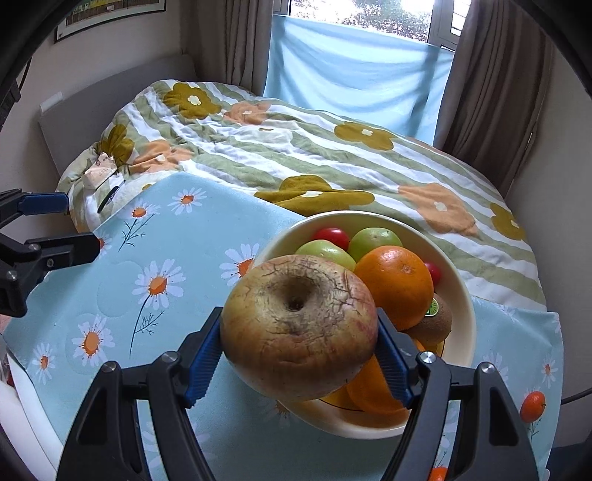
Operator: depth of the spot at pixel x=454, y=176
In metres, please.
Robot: 0.735
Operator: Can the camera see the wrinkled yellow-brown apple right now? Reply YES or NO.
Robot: YES
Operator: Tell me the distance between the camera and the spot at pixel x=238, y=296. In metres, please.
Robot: 0.093
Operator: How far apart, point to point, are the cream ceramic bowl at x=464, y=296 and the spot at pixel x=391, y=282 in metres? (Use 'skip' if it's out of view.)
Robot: 0.112
